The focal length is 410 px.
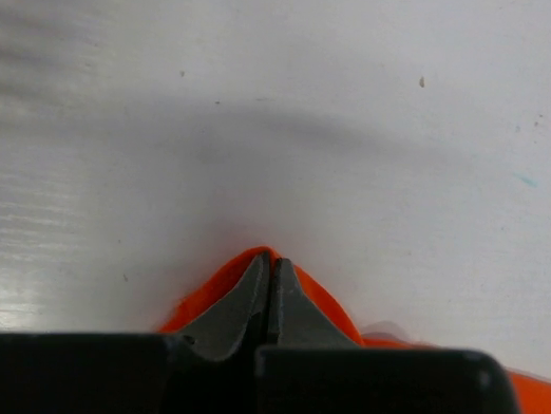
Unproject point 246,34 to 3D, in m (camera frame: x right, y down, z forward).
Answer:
(-0.011, -0.065, 0.157)

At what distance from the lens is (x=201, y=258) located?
16.1 centimetres

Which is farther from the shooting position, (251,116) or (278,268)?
(251,116)

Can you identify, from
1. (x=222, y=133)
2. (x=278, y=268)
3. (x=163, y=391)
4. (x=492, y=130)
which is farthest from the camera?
(x=492, y=130)

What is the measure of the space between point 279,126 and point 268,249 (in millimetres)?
50

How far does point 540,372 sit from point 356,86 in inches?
8.46

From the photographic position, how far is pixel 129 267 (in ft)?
0.500

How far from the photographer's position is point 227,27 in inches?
6.09

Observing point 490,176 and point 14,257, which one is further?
point 490,176

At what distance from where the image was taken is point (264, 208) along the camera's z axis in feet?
0.552

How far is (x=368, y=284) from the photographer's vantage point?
191mm

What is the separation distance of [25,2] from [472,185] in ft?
0.657

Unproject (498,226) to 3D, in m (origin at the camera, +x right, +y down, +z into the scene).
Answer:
(0.121, 0.011, 0.217)

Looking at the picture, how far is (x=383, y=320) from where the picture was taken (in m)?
0.197

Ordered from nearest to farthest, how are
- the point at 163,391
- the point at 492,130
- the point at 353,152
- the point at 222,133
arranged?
1. the point at 163,391
2. the point at 222,133
3. the point at 353,152
4. the point at 492,130

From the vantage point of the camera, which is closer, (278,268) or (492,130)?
(278,268)

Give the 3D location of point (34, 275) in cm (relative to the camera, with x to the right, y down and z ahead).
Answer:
(-8.2, 2.3, 14.2)

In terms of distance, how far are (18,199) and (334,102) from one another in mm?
122

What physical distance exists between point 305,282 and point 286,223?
0.028 meters

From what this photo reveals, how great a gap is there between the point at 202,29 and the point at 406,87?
9.3cm

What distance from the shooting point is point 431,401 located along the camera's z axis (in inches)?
1.19

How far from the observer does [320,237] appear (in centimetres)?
17.9

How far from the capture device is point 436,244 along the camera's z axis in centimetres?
20.3
